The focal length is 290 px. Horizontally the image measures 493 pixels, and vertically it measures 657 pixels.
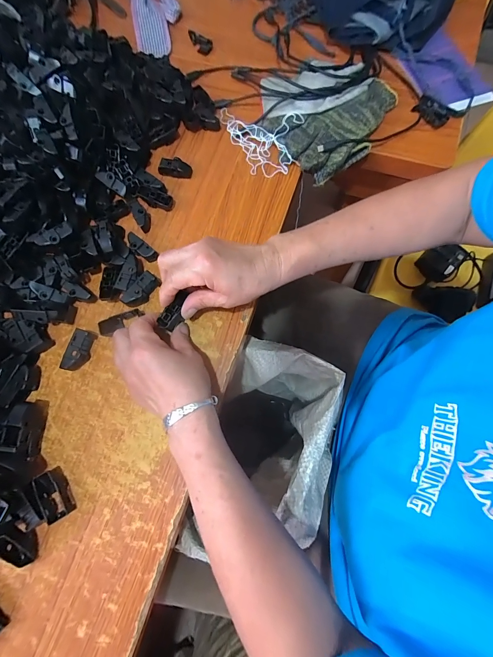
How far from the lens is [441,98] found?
0.434 meters

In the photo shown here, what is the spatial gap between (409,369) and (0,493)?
0.442m

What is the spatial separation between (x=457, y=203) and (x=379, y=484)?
0.915ft

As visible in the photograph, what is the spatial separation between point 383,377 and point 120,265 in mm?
351

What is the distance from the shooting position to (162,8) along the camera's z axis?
1.629 feet

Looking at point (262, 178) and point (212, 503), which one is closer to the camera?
point (212, 503)

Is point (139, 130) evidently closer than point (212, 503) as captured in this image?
No

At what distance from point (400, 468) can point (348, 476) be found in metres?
0.068

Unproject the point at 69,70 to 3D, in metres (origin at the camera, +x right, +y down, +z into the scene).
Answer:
(-0.232, -0.339, 0.385)

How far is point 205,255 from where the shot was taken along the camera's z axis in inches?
10.99

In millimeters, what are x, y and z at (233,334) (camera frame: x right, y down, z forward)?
(-16, 7, 355)

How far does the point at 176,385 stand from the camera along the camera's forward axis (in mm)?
274

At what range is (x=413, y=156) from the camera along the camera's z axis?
413 mm

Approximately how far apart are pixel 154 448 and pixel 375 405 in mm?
252

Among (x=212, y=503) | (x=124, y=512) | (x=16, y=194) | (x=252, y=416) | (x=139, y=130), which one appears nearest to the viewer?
(x=212, y=503)

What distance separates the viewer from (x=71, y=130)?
36.4cm

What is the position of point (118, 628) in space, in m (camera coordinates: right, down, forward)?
(-0.125, 0.293, 0.286)

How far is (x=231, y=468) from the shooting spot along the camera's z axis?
260 mm

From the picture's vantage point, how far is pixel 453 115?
1.408ft

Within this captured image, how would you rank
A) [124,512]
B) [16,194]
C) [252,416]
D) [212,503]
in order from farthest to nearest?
[252,416], [16,194], [124,512], [212,503]

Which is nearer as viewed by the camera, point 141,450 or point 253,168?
point 141,450

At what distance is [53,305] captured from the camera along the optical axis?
1.169 feet

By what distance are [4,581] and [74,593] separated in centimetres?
7.5
